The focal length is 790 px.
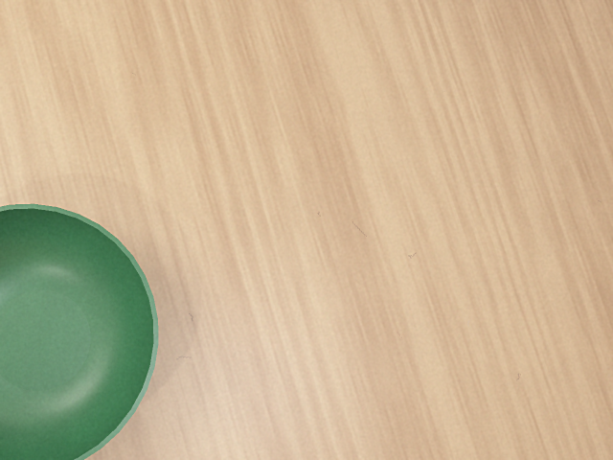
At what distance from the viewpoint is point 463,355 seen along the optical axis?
54.4cm

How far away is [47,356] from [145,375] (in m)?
0.077

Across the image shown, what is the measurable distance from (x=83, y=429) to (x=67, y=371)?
0.139 ft

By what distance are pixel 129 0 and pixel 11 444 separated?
31.4 centimetres

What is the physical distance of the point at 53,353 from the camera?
20.51 inches

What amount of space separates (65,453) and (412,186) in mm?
289

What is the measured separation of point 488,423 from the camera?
537 mm

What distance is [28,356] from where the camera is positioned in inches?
20.46

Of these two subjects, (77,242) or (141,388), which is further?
(77,242)

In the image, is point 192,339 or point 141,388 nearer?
point 141,388

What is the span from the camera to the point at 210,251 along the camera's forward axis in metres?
0.543

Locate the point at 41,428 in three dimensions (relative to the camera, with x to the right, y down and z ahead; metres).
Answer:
(-0.169, 0.127, 0.505)

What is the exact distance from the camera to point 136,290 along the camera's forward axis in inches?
20.02

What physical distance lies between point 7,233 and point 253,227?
0.529 feet

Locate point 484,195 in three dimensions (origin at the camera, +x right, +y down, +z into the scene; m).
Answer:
(0.127, -0.024, 0.564)

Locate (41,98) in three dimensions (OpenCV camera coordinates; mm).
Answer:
(-185, -92, 553)

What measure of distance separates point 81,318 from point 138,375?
0.197 ft

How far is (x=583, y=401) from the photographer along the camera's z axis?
0.544 meters

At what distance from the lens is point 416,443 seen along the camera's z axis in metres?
0.532

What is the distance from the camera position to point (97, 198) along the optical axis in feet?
1.785
